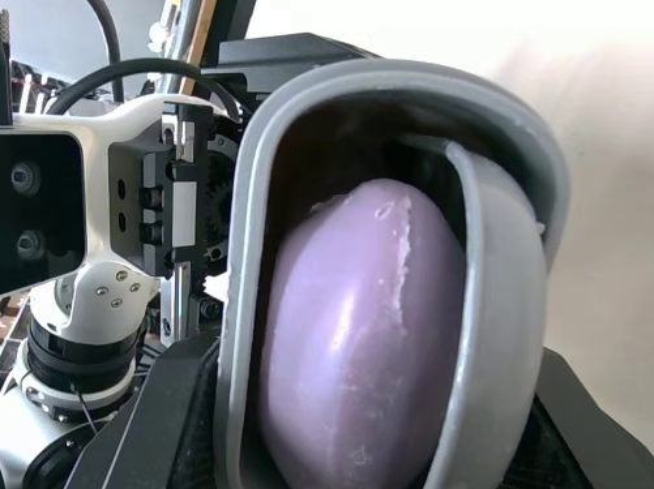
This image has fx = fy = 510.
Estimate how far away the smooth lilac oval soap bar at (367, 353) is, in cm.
5.9
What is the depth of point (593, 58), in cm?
14.0
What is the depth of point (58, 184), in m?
0.138
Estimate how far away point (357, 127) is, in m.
0.069
